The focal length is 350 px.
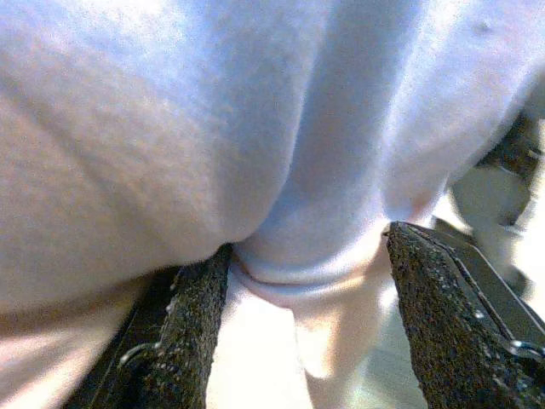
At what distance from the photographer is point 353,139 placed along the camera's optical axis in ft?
0.23

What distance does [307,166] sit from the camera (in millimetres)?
69

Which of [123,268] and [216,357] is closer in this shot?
[123,268]

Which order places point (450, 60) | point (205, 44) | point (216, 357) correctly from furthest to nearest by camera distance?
point (216, 357), point (450, 60), point (205, 44)

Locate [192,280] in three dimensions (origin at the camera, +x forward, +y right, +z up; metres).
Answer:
(0.073, -0.017, -0.016)

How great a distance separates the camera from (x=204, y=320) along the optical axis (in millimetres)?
78

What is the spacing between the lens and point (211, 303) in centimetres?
8.4

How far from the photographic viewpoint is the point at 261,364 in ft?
0.33

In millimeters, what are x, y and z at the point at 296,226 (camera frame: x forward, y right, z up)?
(77, 5, -4)

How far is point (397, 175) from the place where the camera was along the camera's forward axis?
0.290ft

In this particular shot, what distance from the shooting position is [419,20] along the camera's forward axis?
5.8cm

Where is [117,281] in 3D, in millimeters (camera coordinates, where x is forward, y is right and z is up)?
(67, -30, -15)

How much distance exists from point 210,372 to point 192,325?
0.02 m

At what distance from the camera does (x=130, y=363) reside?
0.189ft

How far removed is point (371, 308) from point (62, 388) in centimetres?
8.7

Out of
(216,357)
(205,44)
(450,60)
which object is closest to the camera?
(205,44)

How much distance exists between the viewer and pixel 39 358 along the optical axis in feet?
0.21

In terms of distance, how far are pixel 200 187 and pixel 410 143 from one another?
2.06 inches

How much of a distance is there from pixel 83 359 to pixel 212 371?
35 millimetres

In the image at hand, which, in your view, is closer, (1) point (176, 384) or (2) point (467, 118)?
(1) point (176, 384)

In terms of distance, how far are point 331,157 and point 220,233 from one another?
0.03m

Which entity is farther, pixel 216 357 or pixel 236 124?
pixel 216 357
